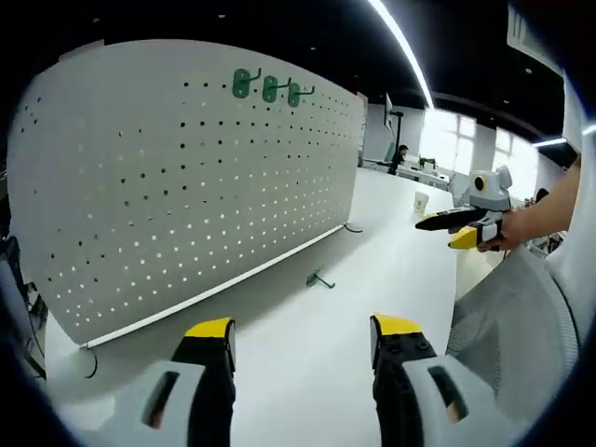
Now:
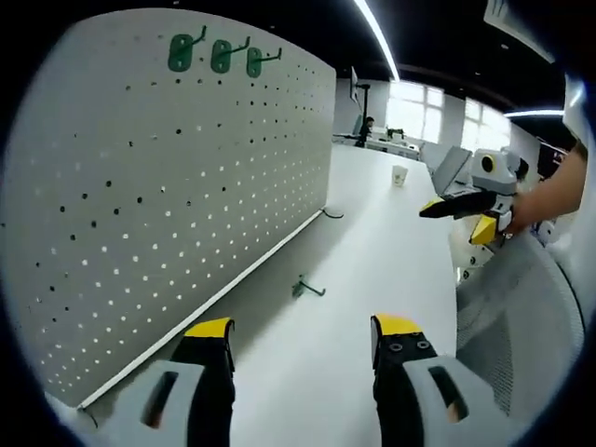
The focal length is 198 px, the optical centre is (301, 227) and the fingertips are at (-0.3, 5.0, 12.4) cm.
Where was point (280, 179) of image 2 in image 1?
[309, 190]
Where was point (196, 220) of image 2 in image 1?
[225, 212]
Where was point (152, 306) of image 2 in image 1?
[174, 275]
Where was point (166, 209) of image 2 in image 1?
[203, 199]
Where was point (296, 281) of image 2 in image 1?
[311, 273]
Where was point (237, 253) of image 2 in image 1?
[255, 248]
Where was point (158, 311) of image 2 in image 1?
[179, 280]
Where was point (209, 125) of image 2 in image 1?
[257, 140]
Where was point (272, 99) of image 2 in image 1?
[307, 125]
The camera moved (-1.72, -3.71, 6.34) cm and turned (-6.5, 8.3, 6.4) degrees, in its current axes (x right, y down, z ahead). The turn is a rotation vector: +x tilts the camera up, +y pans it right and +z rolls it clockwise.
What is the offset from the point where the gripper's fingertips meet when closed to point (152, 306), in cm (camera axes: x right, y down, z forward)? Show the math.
Same point in image 1: (174, 275)
Lens distortion: too large to triangulate
Depth by eye ≈ 16.3 cm
Right of the camera ≈ -17.0 cm
Down from the camera ≈ 9.0 cm
Offset = (right, down, depth) - fingertips = (-17.0, 9.0, 16.3) - (-0.3, 5.0, 12.4) = (-16.7, 4.0, 3.9) cm
Is that point where the fingertips would close? no
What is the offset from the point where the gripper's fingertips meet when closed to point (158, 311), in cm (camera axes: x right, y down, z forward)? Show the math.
Same point in image 1: (179, 280)
Lens distortion: too large to triangulate
Depth by eye ≈ 17.3 cm
Right of the camera ≈ -16.9 cm
Down from the camera ≈ 9.9 cm
Offset = (right, down, depth) - fingertips = (-16.9, 9.9, 17.3) - (-0.3, 5.0, 12.4) = (-16.6, 4.9, 4.9) cm
Is that point where the fingertips would close? no
